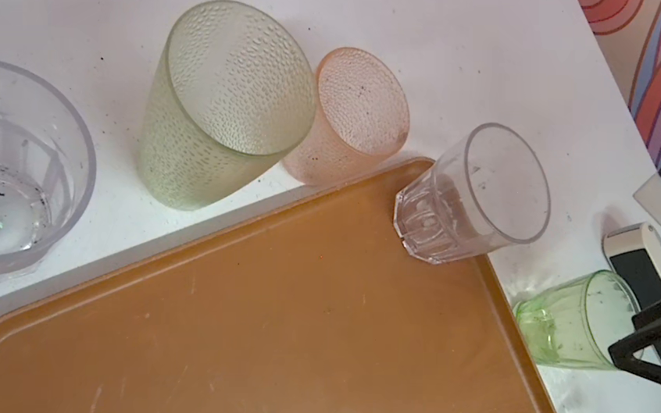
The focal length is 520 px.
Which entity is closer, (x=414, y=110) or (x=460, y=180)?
(x=460, y=180)

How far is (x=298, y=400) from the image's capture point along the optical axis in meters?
0.337

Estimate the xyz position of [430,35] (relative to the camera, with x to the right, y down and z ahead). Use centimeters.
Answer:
(9.6, -15.4, 52.4)

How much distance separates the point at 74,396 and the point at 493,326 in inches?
12.89

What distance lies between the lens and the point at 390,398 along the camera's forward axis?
37.4cm

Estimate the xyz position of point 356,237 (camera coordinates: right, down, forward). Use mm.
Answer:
(19, 23, 401)

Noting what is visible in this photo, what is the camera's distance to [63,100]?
22.9 cm

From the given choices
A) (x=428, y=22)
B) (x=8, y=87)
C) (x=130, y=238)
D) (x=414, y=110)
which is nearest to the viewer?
(x=8, y=87)

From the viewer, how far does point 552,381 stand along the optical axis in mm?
473

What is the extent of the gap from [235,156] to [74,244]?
4.96 inches

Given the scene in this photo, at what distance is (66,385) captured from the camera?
0.270 m

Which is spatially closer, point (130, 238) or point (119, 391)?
point (119, 391)

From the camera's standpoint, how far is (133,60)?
1.153 ft

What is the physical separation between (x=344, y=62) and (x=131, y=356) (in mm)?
216

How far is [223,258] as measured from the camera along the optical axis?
340 mm

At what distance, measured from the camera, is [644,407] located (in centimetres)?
52.8

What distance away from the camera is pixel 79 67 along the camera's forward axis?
0.330 meters

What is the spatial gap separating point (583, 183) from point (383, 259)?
29.8 cm

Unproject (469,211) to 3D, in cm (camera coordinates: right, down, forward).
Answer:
(9.1, 0.4, 35.3)

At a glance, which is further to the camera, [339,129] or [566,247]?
[566,247]

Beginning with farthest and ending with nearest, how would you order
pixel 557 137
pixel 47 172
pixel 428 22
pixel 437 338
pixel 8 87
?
1. pixel 557 137
2. pixel 428 22
3. pixel 437 338
4. pixel 47 172
5. pixel 8 87

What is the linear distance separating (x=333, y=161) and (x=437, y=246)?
0.371 ft

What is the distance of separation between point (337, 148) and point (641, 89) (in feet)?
1.887
